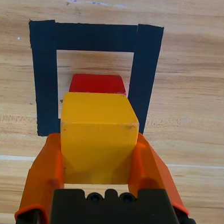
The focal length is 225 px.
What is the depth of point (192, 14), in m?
0.163
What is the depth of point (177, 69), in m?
0.184
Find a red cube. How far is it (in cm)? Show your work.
Pixel: (97, 84)
Opposite edges: (70, 82), (124, 84)
Size in the image = √((124 − 70)² + (84 − 82)²) = 54 px
True size ≈ 4.1 cm
Depth = focal length × true size / size in the image = 225 × 4.1 / 54 = 17.1 cm
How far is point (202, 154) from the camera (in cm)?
22.5
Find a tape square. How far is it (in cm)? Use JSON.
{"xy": [43, 78], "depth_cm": 19.2}
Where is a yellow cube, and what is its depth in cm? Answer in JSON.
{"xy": [98, 134], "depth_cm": 11.7}
